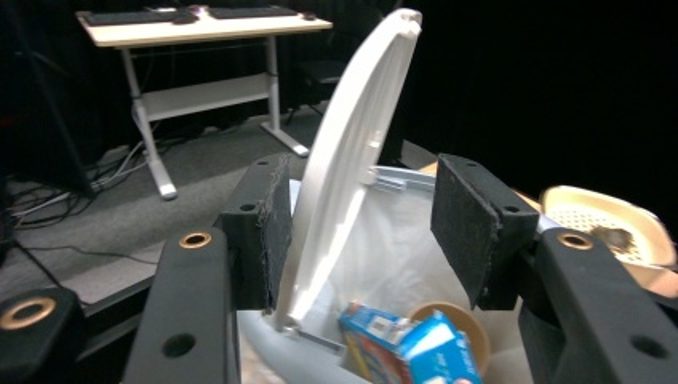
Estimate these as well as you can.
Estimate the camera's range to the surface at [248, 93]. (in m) 2.122 metres.
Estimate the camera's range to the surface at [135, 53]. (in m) 1.761 metres.
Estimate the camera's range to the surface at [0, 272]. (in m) 1.303 metres.
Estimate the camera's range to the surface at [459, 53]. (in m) 1.427 metres.
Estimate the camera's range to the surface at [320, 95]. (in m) 2.647 metres.
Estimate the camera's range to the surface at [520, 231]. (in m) 0.076 metres.
